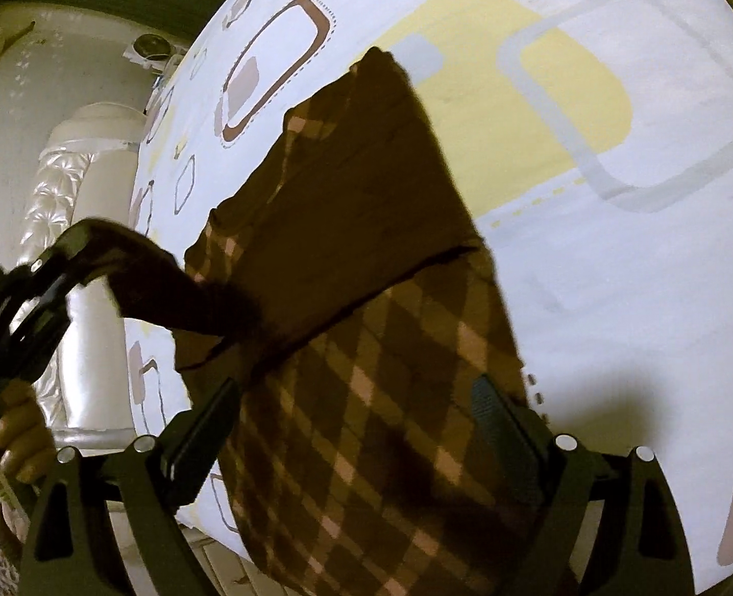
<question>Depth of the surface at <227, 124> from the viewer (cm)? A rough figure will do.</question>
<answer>39 cm.</answer>
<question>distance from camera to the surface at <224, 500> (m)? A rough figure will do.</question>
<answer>0.34 m.</answer>
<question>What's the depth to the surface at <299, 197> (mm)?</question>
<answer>245 mm.</answer>
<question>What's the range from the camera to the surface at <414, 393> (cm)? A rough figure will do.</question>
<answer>18 cm.</answer>
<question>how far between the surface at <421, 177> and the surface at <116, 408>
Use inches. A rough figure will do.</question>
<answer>43 in.</answer>
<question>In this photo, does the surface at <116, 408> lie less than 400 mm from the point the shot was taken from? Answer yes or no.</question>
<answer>No.</answer>
